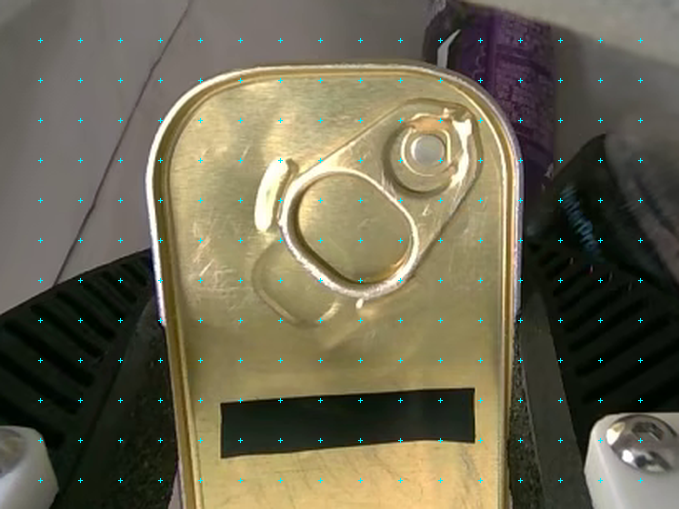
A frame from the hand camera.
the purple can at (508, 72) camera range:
9 in
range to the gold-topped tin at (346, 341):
4 in
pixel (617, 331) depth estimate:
3 in
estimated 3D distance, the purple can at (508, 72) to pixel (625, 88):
3 in
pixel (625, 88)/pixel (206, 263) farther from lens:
Pixel (625, 88)
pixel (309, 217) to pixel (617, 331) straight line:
2 in
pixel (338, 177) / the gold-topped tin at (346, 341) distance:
1 in
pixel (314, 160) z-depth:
4 in
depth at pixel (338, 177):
4 in
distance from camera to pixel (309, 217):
4 in
